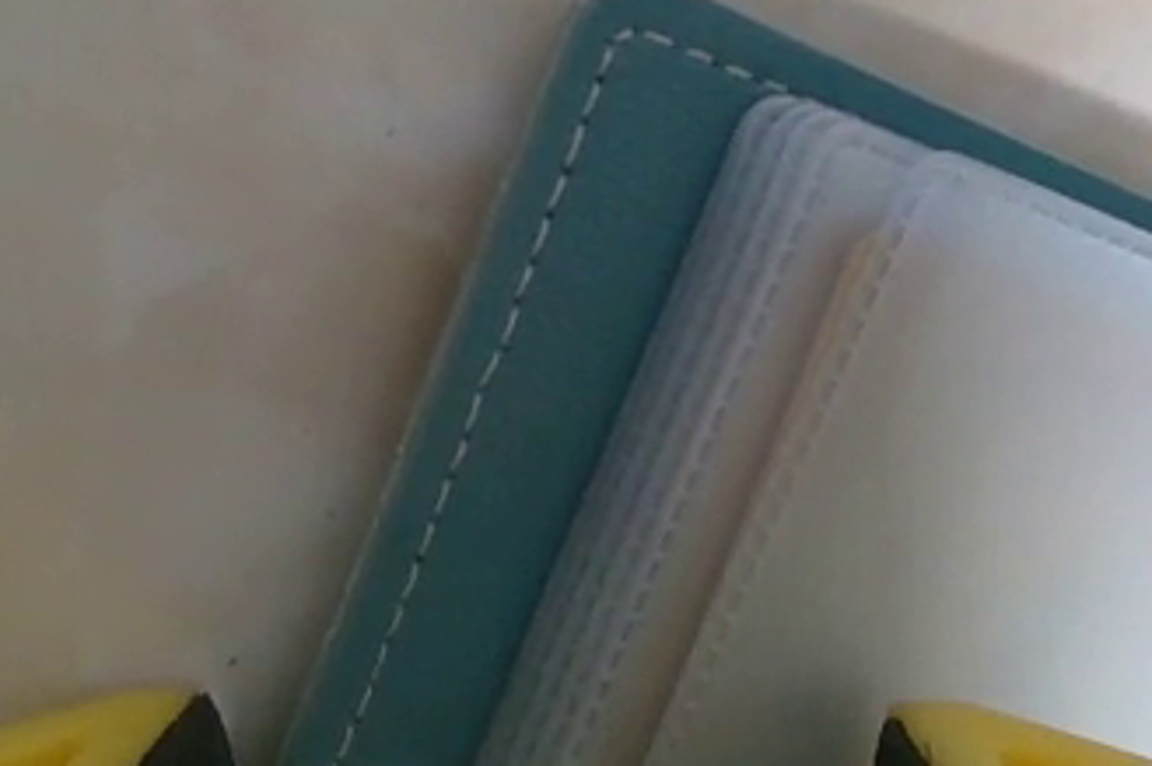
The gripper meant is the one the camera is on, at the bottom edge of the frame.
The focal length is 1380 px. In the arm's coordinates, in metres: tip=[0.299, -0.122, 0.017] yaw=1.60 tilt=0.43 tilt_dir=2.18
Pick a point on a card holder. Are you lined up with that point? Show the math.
Card holder: pixel (491, 459)
Where the gripper would land: (528, 736)
Error right in the image ~ -0.002 m
Error up in the image ~ 0.021 m
Image right, in the arm's axes = (cos(yaw), sin(yaw)) = (cos(1.60), sin(1.60)) = (-0.029, 1.000)
Image up, in the arm's axes = (-sin(yaw), cos(yaw)) = (-1.000, -0.029)
Move = error right * image right + error up * image up = -0.002 * (-0.029, 1.000) + 0.021 * (-1.000, -0.029) = (-0.021, -0.003) m
New position = tip + move = (0.299, -0.122) + (-0.021, -0.003) = (0.278, -0.125) m
Length of the move = sqrt((-0.021)**2 + (-0.003)**2) = 0.021 m
Lined up (within 0.02 m)? 0.021 >= 0.02, so no
